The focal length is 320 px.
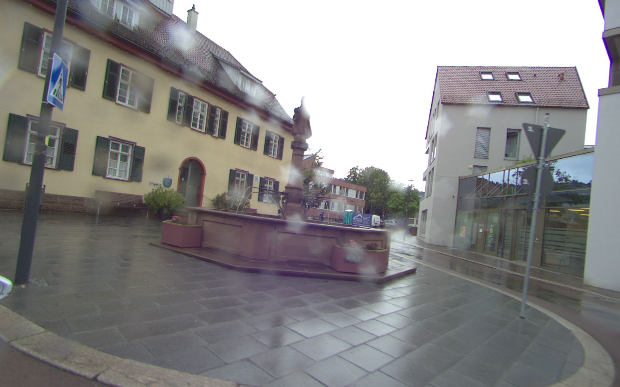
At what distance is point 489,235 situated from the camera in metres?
21.3

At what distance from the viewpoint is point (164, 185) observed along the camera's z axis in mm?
15452

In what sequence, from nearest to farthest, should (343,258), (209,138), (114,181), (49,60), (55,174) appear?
(49,60) → (343,258) → (55,174) → (114,181) → (209,138)

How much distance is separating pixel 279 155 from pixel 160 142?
29.4 ft

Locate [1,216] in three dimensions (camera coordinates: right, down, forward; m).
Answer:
(-10.26, 0.46, 10.54)

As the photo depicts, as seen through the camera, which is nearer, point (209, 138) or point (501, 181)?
point (209, 138)

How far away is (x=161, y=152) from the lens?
15.2 m

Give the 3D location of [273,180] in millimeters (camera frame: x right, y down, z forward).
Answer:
(-2632, -1445, 22439)

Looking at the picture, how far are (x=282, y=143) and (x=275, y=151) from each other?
79 centimetres

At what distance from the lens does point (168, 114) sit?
50.5 feet

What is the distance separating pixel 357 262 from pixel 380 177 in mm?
72603

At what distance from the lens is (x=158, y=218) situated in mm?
15145

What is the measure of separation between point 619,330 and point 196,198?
19556 mm

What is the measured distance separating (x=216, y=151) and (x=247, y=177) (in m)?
2.86

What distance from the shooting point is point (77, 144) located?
12.3 m

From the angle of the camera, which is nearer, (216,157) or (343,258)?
(343,258)

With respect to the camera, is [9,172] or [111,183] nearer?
[9,172]

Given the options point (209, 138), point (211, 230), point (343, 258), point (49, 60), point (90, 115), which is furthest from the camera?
point (209, 138)

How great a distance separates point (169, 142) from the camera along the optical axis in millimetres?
15557

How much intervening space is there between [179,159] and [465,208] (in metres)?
20.7

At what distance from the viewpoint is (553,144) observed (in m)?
6.06

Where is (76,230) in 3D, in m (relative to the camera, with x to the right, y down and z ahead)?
(-9.14, 1.08, 12.40)

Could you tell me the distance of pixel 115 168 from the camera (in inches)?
539
